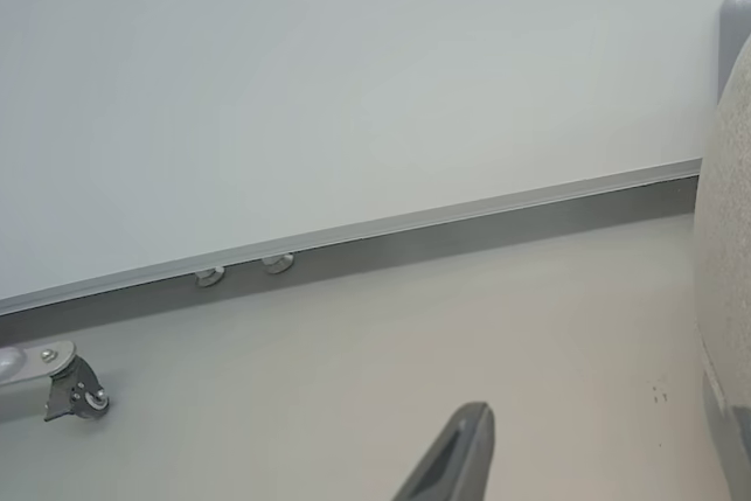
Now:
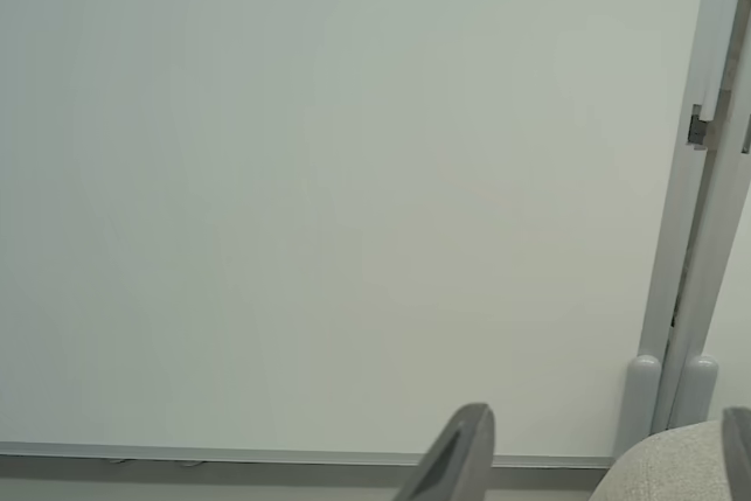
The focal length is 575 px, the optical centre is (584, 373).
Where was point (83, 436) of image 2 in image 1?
[164, 251]
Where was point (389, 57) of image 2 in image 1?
out of view
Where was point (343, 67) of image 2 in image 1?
out of view
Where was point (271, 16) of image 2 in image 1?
out of view
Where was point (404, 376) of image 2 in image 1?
[461, 95]
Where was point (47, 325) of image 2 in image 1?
[76, 126]
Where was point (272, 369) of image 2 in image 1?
[317, 121]
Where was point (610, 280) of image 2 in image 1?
out of view
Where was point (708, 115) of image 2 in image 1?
out of view
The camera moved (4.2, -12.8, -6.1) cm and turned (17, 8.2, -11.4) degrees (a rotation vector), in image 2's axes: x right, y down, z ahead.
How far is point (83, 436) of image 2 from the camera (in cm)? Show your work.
In image 1: (164, 251)
Lens distortion: too large to triangulate
Depth by eye ≈ 64.7 cm
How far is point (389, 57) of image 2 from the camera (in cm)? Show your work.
In image 1: out of view, so can't triangulate
Depth by eye ≈ 47.4 cm
